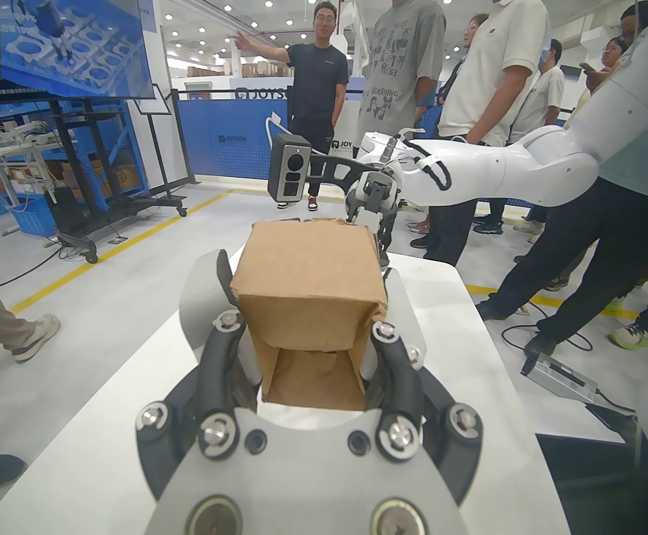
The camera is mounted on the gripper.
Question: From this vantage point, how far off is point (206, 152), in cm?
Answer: 315.6 cm

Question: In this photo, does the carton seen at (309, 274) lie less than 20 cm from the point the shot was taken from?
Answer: yes

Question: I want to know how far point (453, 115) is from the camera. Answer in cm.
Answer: 102.1 cm

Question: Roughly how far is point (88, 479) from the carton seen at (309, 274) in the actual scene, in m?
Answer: 0.348 m

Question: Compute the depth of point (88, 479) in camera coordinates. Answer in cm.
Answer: 23.0 cm

